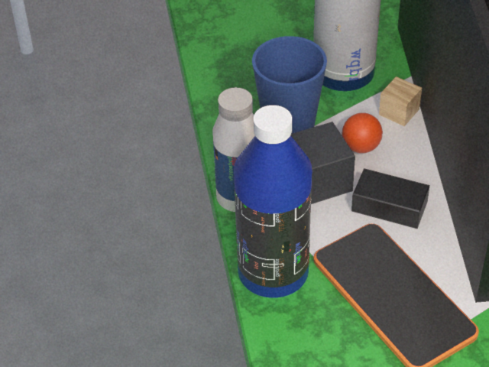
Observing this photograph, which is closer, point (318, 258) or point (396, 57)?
point (318, 258)

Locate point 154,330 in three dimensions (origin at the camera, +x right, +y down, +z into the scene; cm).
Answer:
(-16.4, 26.8, 206.9)

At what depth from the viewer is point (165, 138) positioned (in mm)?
2406

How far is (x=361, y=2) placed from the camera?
110.4 centimetres

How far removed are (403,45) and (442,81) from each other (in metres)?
0.178

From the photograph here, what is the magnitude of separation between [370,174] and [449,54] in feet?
0.443

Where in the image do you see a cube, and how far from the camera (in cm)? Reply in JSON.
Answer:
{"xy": [327, 160], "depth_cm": 104.8}

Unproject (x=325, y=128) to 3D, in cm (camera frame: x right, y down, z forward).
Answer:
(7.7, -5.2, 107.7)

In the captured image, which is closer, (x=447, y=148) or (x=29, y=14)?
(x=447, y=148)

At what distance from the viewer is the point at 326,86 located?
1190mm

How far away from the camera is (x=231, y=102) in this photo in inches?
39.14

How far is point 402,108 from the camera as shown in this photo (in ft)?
3.720

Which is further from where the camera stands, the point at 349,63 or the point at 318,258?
the point at 349,63

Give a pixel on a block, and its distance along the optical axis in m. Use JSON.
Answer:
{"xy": [390, 198], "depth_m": 1.048}

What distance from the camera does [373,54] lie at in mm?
1170

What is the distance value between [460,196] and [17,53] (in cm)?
176.4

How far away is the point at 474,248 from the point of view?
0.983 meters

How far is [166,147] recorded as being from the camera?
238.8 cm
